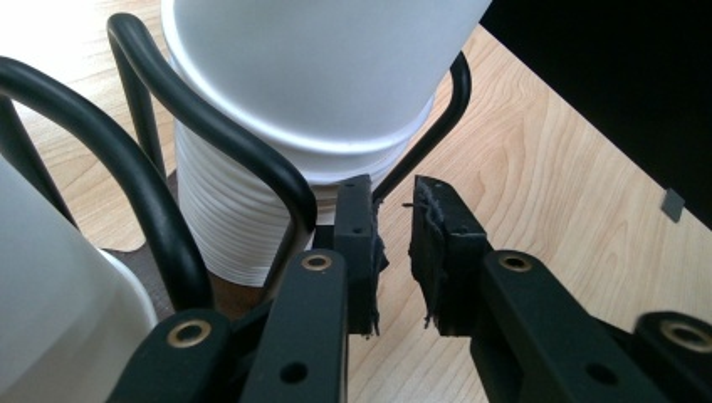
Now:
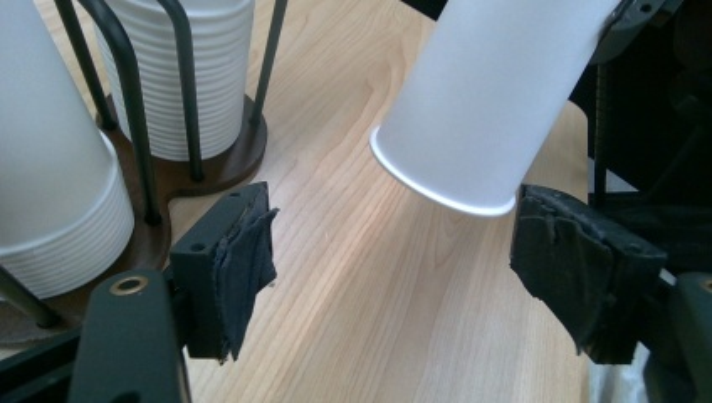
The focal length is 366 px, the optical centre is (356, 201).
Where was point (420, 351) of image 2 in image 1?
out of view
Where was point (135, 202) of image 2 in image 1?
hidden
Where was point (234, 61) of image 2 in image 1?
hidden
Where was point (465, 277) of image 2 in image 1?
out of view
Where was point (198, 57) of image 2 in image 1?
hidden
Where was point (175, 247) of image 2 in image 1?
on the gripper
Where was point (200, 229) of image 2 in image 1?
on the gripper
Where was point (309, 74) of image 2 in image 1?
hidden
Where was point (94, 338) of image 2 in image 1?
on the gripper
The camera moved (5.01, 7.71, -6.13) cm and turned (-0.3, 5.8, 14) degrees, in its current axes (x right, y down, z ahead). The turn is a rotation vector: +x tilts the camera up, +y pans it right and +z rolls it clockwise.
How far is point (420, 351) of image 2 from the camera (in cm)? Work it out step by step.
Match in image 1: out of view, so can't triangulate
Depth by eye ≈ 22.2 cm
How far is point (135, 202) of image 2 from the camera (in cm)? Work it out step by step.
Match in image 1: hidden, so can't triangulate
Depth by eye ≈ 20.3 cm
